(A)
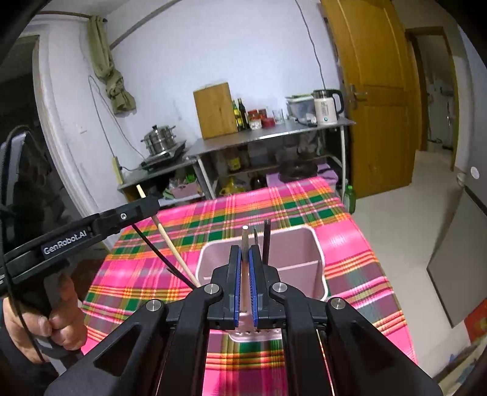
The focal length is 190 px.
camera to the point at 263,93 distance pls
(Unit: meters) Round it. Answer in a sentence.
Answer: The distance between the lens and the point at 263,93 is 1.3 m.
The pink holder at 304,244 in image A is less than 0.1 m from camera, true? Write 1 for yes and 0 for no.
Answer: 0
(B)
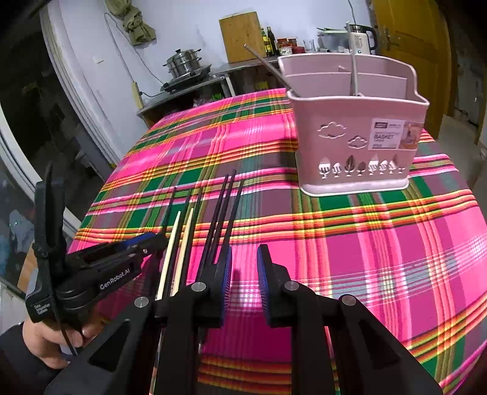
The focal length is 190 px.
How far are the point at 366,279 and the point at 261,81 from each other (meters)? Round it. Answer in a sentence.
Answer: The 3D distance between the point at 366,279 and the point at 261,81 comes to 1.5 m.
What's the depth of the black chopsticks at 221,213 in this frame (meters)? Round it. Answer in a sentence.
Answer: The camera sees the black chopsticks at 221,213 at a depth of 0.2 m.
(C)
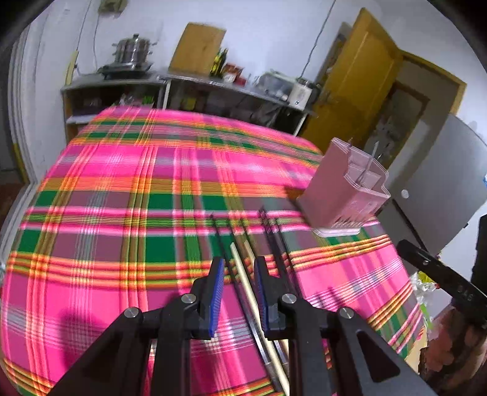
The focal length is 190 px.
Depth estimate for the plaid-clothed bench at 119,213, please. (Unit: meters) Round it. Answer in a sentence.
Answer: From where the picture was taken, the plaid-clothed bench at 119,213 is about 0.2 m away.
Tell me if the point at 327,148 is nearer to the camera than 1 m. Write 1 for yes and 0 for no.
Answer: 0
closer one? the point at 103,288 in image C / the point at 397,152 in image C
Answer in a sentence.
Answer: Between the point at 103,288 in image C and the point at 397,152 in image C, the lens is nearest to the point at 103,288 in image C.
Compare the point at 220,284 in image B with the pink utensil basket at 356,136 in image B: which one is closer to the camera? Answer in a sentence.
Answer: Of the two, the point at 220,284 in image B and the pink utensil basket at 356,136 in image B, the one nearest the camera is the point at 220,284 in image B.
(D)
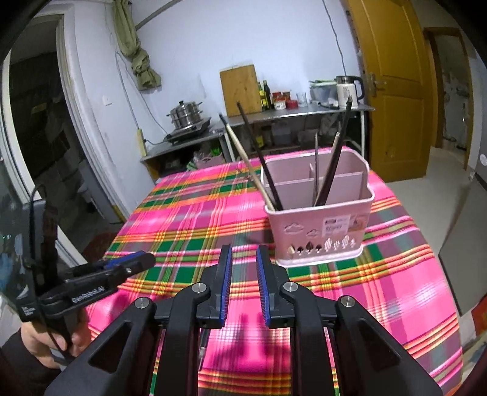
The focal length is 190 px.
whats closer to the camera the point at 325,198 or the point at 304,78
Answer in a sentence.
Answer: The point at 325,198 and the point at 304,78 differ in depth, and the closer of them is the point at 325,198.
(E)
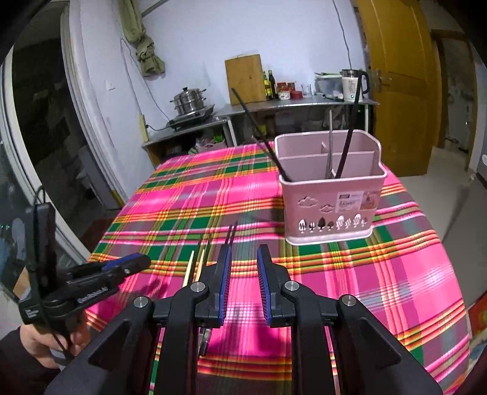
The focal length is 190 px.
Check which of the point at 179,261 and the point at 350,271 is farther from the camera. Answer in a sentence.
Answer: Between the point at 179,261 and the point at 350,271, the one lying at greater depth is the point at 179,261.
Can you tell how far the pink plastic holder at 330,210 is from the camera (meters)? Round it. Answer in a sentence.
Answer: Measured from the camera, the pink plastic holder at 330,210 is 0.2 m away.
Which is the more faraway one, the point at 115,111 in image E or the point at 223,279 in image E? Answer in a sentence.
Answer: Between the point at 115,111 in image E and the point at 223,279 in image E, the object deeper in the scene is the point at 115,111 in image E.
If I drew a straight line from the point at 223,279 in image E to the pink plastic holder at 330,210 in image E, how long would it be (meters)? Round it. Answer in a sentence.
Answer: The 3D distance between the point at 223,279 in image E and the pink plastic holder at 330,210 in image E comes to 0.2 m.
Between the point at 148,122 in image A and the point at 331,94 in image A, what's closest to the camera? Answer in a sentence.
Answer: Between the point at 331,94 in image A and the point at 148,122 in image A, the nearer to the camera turns out to be the point at 331,94 in image A.
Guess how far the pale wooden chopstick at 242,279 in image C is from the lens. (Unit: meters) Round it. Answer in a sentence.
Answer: The pale wooden chopstick at 242,279 in image C appears at a camera distance of 0.2 m.
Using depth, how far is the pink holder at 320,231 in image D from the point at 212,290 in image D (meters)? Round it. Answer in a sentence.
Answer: The pink holder at 320,231 in image D and the point at 212,290 in image D are 0.2 m apart.
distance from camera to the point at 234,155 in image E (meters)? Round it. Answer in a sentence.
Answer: The range from the camera to the point at 234,155 in image E is 0.6 m.
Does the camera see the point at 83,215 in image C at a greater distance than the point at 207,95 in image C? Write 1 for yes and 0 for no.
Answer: 0
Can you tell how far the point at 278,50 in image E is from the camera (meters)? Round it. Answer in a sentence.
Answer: The distance between the camera and the point at 278,50 in image E comes out to 1.2 m.
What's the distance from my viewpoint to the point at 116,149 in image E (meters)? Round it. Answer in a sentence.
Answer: The range from the camera to the point at 116,149 in image E is 1.1 m.
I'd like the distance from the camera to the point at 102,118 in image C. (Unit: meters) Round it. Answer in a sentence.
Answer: The point at 102,118 in image C appears at a camera distance of 0.4 m.
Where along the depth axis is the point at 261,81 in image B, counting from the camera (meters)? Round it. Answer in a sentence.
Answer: The range from the camera to the point at 261,81 in image B is 1.2 m.
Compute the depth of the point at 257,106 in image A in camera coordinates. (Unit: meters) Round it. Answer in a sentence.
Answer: The photo places the point at 257,106 in image A at a depth of 1.4 m.
